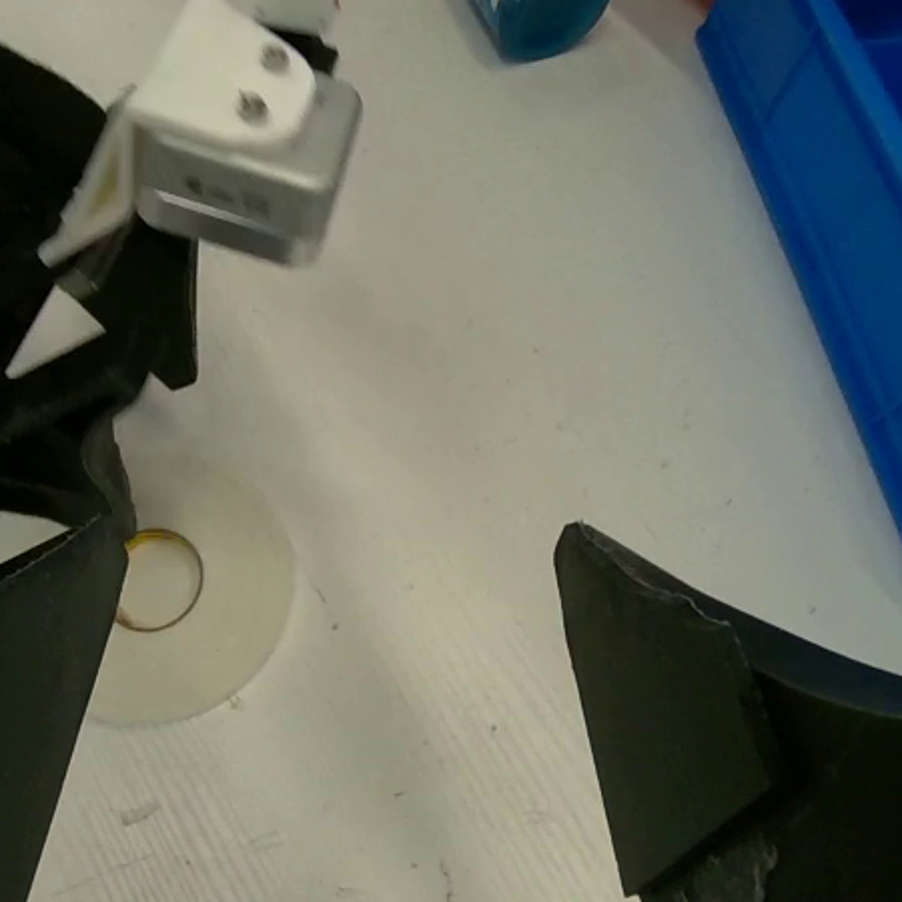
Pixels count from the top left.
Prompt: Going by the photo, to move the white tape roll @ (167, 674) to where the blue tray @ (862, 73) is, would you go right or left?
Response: Right

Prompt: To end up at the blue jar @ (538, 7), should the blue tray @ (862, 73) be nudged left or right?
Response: Left

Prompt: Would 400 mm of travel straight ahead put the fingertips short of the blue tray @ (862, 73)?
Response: No

